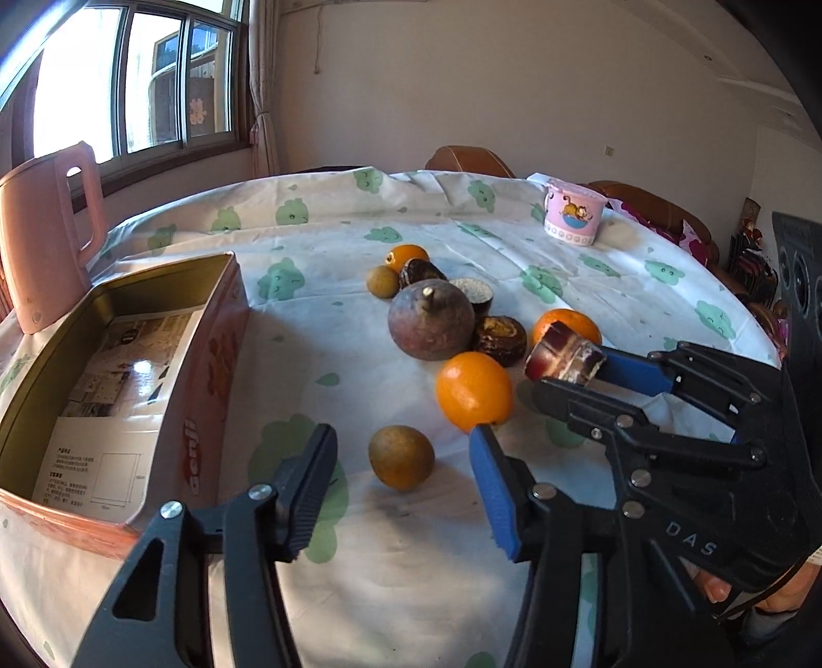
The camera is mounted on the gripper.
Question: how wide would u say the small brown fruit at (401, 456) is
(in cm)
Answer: I'd estimate 2.5cm.

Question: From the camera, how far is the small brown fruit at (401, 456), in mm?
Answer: It's 110mm away.

